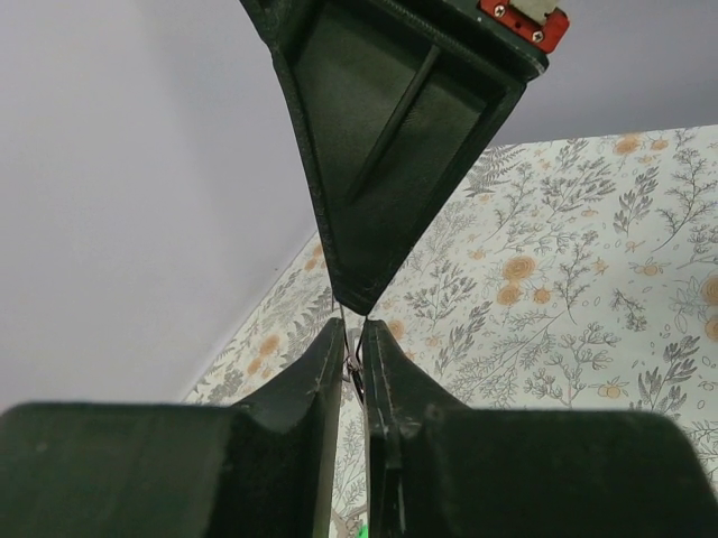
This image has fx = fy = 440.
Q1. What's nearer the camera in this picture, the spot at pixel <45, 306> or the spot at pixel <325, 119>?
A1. The spot at pixel <325, 119>.

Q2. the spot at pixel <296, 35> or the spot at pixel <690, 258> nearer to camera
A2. The spot at pixel <296, 35>.

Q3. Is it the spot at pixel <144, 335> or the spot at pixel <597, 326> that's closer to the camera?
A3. The spot at pixel <597, 326>.

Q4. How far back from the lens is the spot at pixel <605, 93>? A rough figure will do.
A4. 24 inches.

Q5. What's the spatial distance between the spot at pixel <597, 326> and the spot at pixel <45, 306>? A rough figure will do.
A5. 29 inches.

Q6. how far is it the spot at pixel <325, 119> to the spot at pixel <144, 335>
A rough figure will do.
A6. 28 inches.

